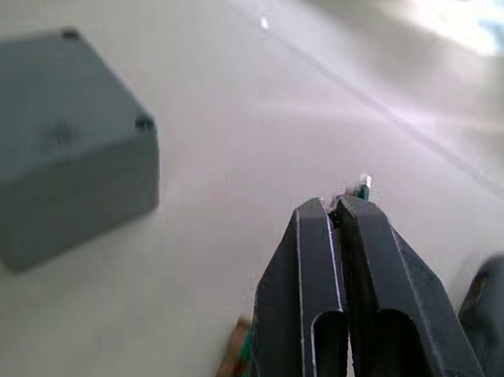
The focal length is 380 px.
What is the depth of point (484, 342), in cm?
15.9
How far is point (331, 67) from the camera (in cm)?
31.1
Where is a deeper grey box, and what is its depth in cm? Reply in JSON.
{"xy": [69, 153], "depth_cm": 13.4}
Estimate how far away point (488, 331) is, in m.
0.162
